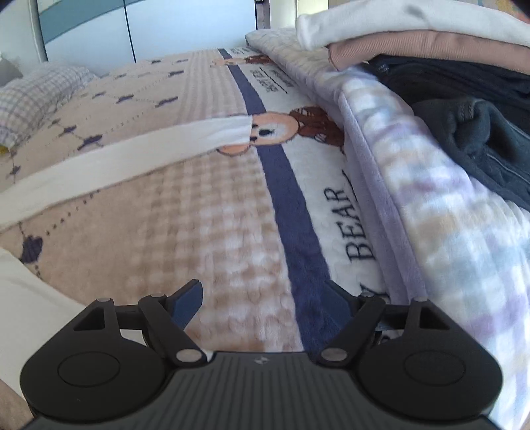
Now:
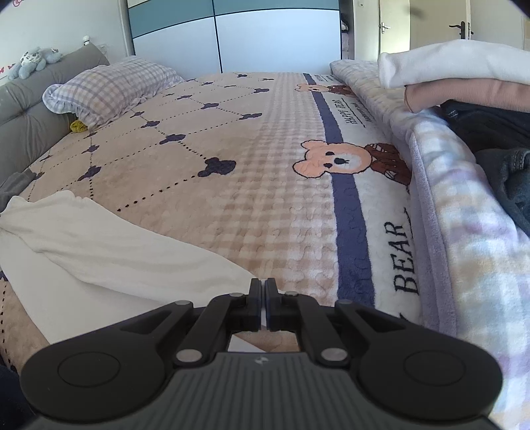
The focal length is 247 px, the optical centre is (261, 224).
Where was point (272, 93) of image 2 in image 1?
[187, 73]
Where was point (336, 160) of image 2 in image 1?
[261, 132]
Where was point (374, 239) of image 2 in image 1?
[316, 209]
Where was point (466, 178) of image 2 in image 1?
[408, 132]
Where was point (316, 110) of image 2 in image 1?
[234, 83]
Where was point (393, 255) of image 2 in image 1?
[339, 223]
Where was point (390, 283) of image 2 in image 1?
[342, 254]
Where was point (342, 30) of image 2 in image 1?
[256, 2]
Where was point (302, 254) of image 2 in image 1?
[241, 241]
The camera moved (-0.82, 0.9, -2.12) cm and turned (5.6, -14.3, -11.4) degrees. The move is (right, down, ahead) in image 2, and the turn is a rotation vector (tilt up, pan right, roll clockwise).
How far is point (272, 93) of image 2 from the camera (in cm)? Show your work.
Same point in image 1: (187, 73)
Lens distortion: too large to triangulate
Depth by eye ≈ 79.2 cm
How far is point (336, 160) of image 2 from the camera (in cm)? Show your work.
Same point in image 1: (261, 132)
Lens distortion: small
With the camera's turn undone = (261, 132) rotated by (-5.6, 14.3, 11.4) degrees = (339, 163)
Disparity in x = 339 − 336 = 3 px, too small to triangulate
Depth by eye ≈ 37.1 cm
